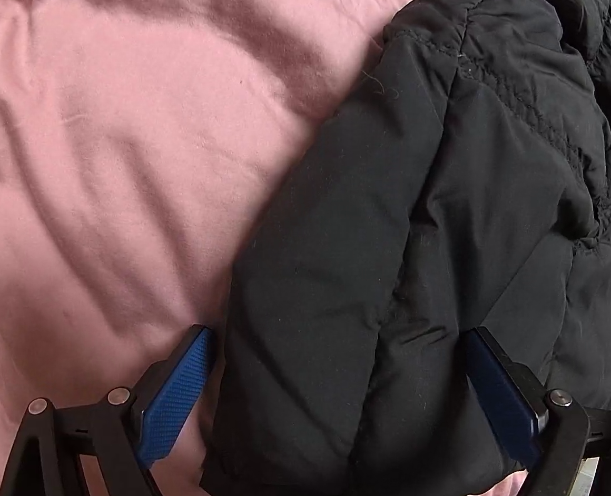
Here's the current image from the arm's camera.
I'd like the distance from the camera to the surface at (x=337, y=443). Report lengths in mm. Estimated at 94 millimetres.
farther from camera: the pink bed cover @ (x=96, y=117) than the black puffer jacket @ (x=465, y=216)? Nope
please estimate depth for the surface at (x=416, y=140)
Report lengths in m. Looks like 0.103 metres.
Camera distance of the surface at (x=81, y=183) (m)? It's about 0.079 metres away.
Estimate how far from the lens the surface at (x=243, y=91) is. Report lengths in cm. That's 9.5 centimetres.
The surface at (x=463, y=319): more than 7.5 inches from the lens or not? Nope
